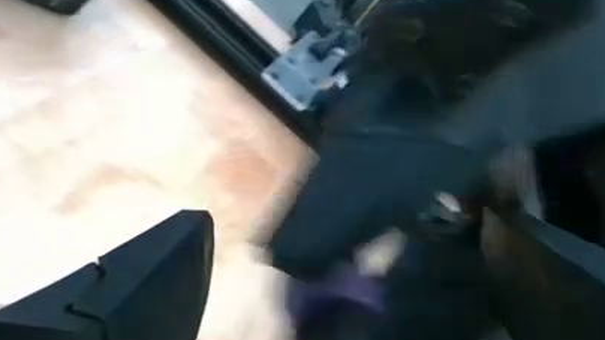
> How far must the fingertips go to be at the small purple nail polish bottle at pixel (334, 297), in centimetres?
3.0cm
